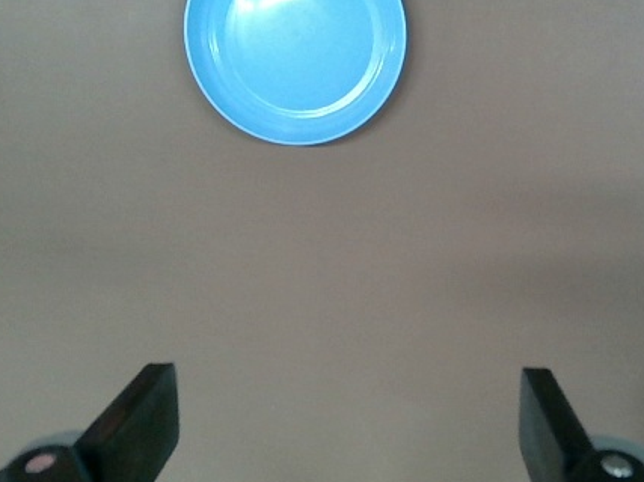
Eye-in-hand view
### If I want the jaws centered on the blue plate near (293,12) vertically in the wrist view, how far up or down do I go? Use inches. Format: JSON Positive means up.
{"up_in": 6.3}

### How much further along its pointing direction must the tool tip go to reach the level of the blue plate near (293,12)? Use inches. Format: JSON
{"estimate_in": 15.4}

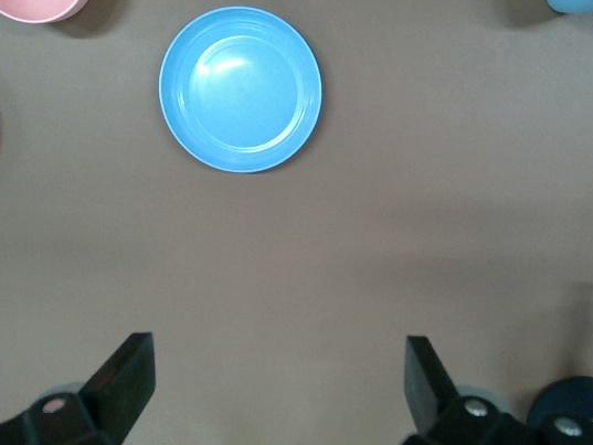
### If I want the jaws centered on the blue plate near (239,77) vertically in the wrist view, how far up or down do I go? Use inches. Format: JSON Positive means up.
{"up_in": 6.2}

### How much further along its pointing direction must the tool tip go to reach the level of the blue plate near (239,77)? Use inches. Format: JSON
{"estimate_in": 15.4}

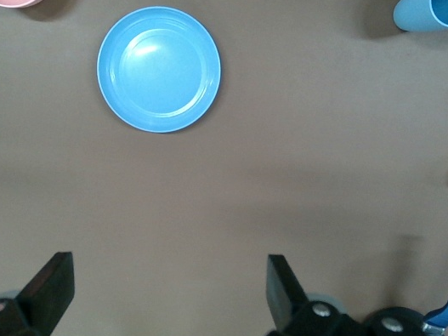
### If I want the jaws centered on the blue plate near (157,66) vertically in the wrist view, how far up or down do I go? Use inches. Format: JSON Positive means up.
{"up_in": 5.5}

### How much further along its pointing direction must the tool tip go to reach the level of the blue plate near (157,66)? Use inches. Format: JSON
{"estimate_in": 15.7}

